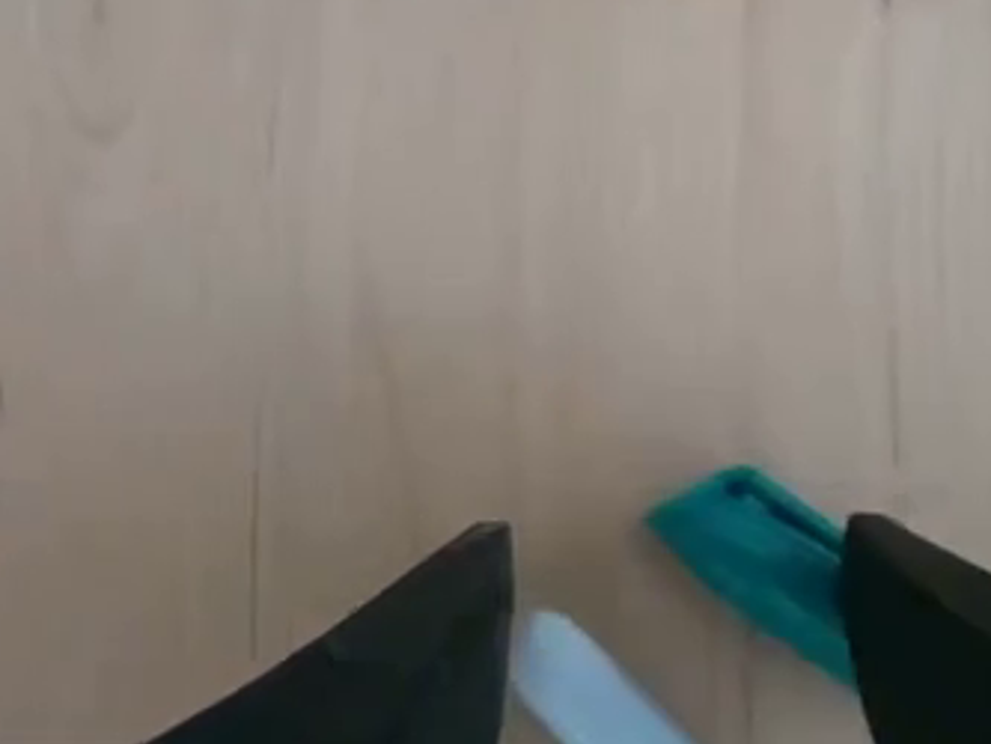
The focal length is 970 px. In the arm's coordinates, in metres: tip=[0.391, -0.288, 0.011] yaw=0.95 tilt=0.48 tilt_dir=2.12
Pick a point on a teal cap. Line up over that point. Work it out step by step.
Teal cap: at (757, 558)
Where the gripper would land: (667, 555)
Gap right in the image ≈ 0.010 m
Gap up in the image ≈ 0.000 m
Image right, in the arm's axes = (cos(yaw), sin(yaw)) = (cos(0.95), sin(0.95)) = (0.582, 0.813)
Image up, in the arm's axes = (-sin(yaw), cos(yaw)) = (-0.813, 0.582)
Move = gap right * image right + gap up * image up = 0.010 * (0.582, 0.813) + 0.000 * (-0.813, 0.582) = (0.006, 0.008) m
New position = tip + move = (0.391, -0.288) + (0.006, 0.008) = (0.397, -0.280) m
Distance to move = sqrt(0.006^2 + 0.008^2) = 0.010 m
Lined up before the move (within 0.02 m)? 0.010 < 0.02, so yes
